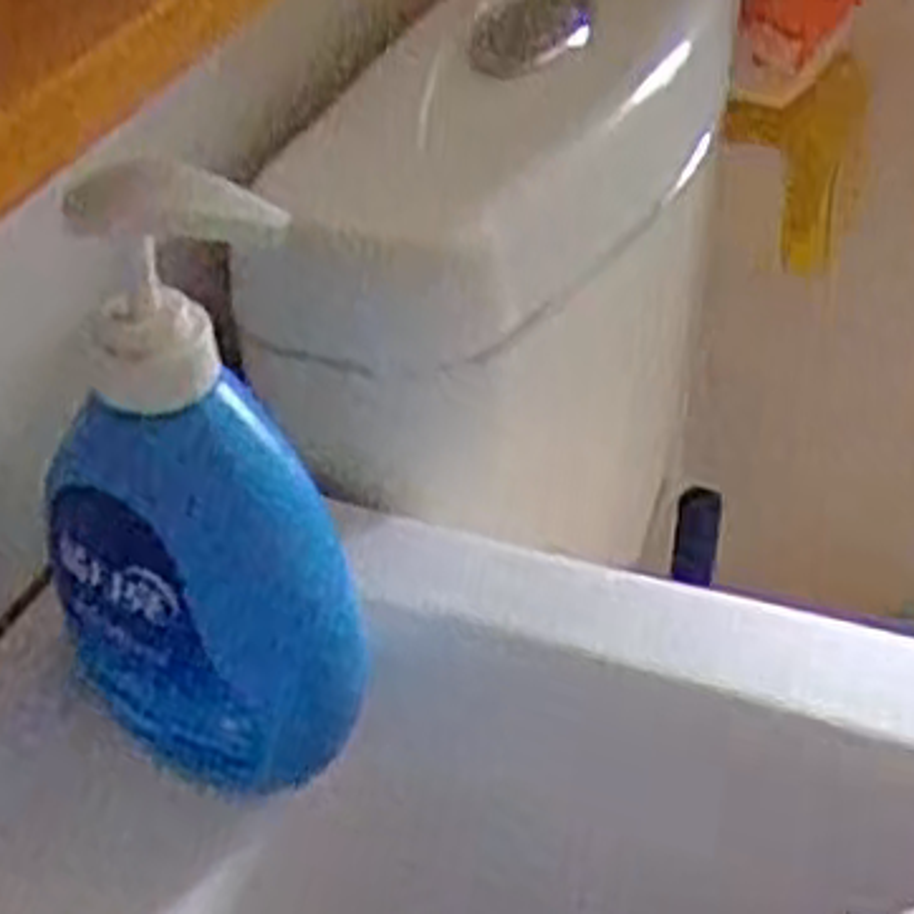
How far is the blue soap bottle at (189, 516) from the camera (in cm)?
47.6
